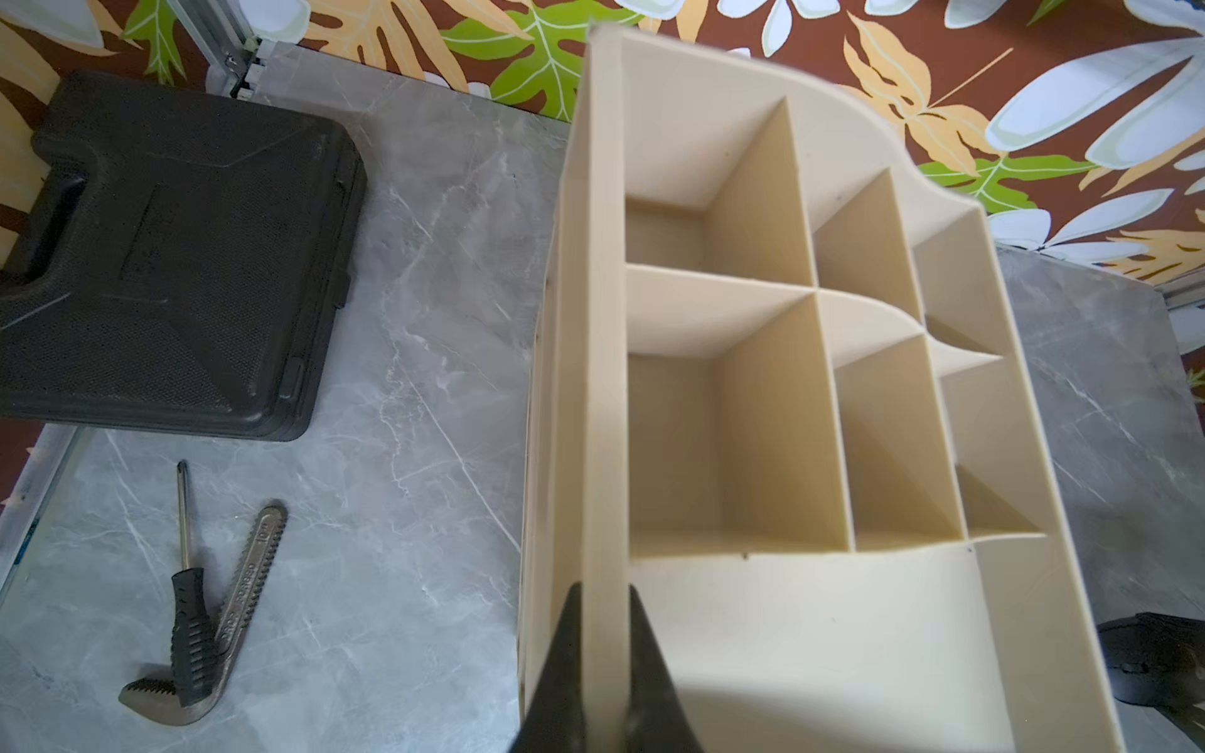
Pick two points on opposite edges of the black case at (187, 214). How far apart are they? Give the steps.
Actual size ≈ 22.8 cm
Edge pixels: (144, 428), (211, 96)
Size in pixels = √((211 − 144)² + (428 − 96)²) = 339 px
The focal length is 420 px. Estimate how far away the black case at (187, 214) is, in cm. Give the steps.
Distance from the camera = focal length × actual size ÷ size in pixels = 420 × 22.8 ÷ 339 = 28.2 cm
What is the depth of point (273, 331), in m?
0.278
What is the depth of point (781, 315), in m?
0.135
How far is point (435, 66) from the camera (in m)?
0.434
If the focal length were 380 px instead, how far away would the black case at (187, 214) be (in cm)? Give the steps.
Distance from the camera = focal length × actual size ÷ size in pixels = 380 × 22.8 ÷ 339 = 25.6 cm
